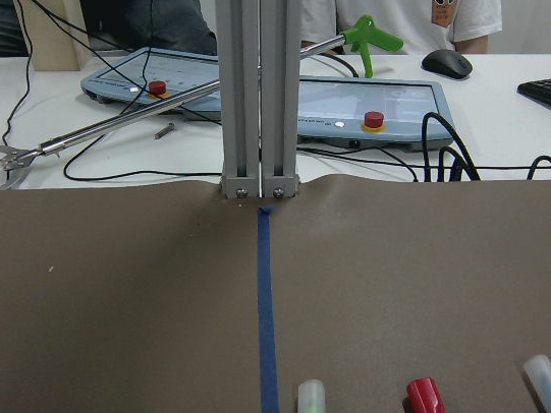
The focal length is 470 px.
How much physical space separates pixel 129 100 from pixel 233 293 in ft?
1.890

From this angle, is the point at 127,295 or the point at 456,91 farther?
the point at 456,91

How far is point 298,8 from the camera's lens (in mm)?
337

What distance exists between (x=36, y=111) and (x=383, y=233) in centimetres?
69.7

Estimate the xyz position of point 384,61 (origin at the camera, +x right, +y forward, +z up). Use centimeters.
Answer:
(24.4, 105.2, 32.5)

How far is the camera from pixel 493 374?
0.287 m

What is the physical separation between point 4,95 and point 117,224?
2.121 ft

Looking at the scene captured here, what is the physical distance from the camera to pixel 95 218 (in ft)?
1.350

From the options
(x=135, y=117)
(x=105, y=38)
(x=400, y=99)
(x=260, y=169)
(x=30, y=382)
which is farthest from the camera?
(x=105, y=38)

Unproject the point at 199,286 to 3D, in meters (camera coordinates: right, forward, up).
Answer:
(-0.056, 0.346, -0.059)

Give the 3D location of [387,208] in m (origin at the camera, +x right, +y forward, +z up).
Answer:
(0.101, 0.424, -0.001)

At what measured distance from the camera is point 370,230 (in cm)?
39.9

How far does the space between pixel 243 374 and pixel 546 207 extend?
321mm

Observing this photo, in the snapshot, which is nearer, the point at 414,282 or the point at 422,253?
the point at 414,282

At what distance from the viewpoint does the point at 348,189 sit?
0.438 metres

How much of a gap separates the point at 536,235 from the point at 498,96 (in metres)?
0.593

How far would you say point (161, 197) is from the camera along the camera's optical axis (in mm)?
433

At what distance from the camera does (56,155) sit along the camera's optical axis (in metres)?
0.709

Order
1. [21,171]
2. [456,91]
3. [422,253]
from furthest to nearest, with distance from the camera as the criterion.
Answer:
[456,91], [21,171], [422,253]

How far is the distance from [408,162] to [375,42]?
360mm

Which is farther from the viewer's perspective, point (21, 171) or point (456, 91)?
point (456, 91)

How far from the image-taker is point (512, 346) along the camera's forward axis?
1.000 feet

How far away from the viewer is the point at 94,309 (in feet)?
1.075
